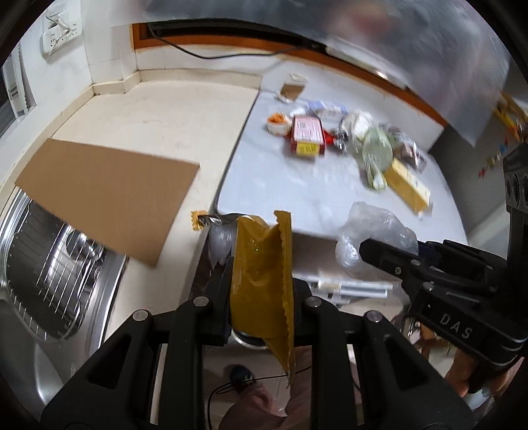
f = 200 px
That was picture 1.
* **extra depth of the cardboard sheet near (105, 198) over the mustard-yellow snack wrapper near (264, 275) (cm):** 20.0
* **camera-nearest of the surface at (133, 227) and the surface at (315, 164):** surface at (133, 227)
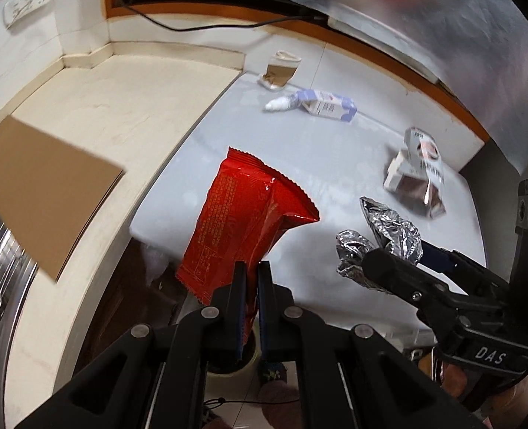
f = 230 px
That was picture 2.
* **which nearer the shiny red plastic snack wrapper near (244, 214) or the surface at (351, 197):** shiny red plastic snack wrapper near (244, 214)
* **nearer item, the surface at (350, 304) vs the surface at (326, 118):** surface at (350, 304)
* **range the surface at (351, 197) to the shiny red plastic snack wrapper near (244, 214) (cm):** 22.5
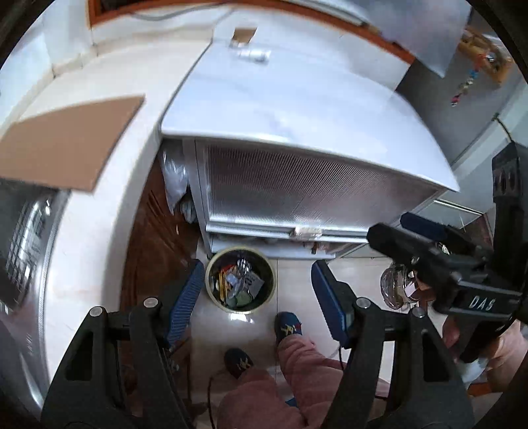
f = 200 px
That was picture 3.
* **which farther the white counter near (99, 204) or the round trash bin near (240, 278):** round trash bin
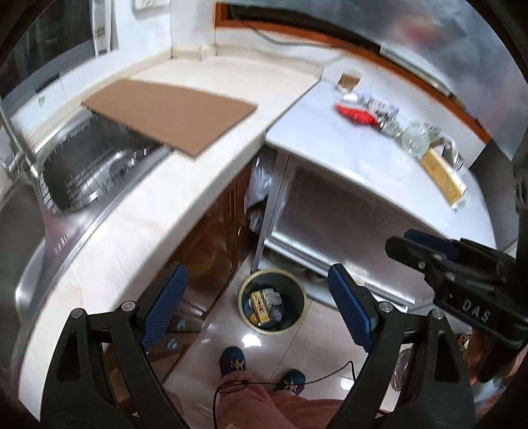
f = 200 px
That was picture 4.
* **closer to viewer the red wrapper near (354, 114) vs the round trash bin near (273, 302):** red wrapper
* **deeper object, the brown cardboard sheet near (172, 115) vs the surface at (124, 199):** brown cardboard sheet near (172, 115)
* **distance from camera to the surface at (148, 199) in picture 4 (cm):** 24.6
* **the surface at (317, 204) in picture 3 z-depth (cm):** 45.1
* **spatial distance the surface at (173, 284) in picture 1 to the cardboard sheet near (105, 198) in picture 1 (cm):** 20.2
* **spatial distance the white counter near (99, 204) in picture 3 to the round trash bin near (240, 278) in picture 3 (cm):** 76.1
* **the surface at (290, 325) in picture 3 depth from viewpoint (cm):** 84.8
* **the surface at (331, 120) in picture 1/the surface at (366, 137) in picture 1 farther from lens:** surface at (331, 120) in picture 1
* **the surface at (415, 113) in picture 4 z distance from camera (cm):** 42.3
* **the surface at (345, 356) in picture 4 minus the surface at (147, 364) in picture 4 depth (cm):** 75.2
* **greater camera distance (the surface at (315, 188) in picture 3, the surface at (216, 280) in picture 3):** surface at (216, 280) in picture 3
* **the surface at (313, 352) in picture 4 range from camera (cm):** 81.3
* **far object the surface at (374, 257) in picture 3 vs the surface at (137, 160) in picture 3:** surface at (374, 257) in picture 3
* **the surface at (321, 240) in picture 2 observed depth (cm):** 26.0
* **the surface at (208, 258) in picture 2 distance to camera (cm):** 13.8
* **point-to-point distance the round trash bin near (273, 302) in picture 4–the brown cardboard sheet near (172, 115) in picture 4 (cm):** 85.3
